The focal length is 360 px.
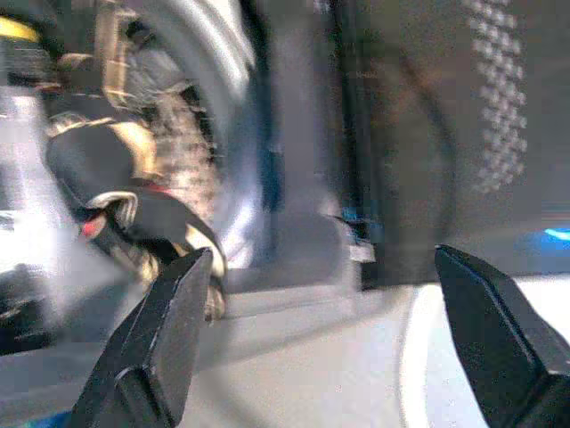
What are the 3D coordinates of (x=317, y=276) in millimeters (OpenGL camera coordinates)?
(28, -61, -315)

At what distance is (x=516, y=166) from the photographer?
0.285m

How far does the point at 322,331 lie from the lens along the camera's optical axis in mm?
289

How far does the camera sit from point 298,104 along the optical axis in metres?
0.408

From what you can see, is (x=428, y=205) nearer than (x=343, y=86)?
Yes

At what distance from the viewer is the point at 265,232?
0.410 metres

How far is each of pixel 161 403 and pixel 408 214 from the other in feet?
0.980

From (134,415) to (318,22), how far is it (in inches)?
17.08

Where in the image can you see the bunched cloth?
[134, 214]

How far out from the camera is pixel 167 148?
0.629m

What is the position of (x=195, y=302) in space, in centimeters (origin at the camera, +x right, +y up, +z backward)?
(-2.3, -2.5, -9.4)

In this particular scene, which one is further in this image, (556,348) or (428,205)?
(428,205)

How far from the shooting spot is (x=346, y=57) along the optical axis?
0.402 metres

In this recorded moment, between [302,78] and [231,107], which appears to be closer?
[302,78]

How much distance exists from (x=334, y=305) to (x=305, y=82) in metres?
0.244

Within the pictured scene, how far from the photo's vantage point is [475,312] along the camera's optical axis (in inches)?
3.47

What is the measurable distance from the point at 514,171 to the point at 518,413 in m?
0.262

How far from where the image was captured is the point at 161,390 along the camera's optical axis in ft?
0.233
